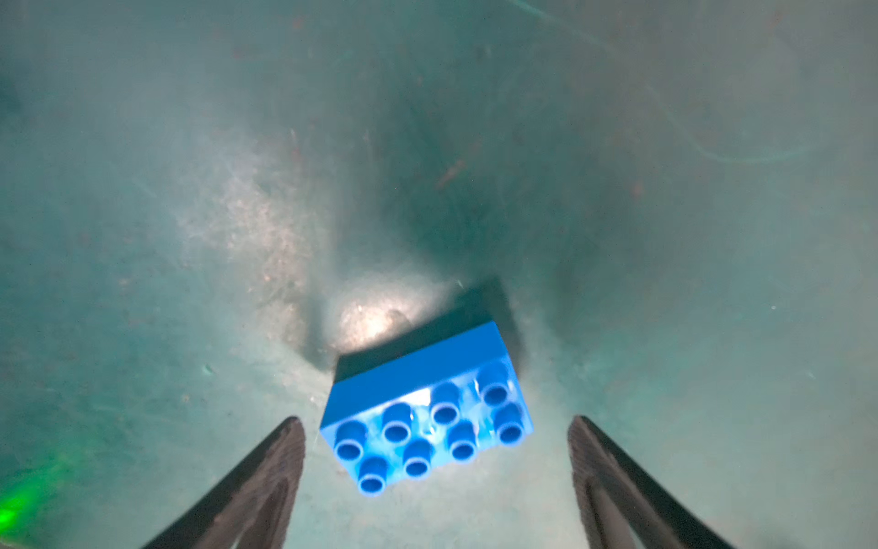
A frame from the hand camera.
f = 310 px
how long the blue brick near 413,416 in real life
~5.9 centimetres
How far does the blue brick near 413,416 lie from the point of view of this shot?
~9.4 centimetres
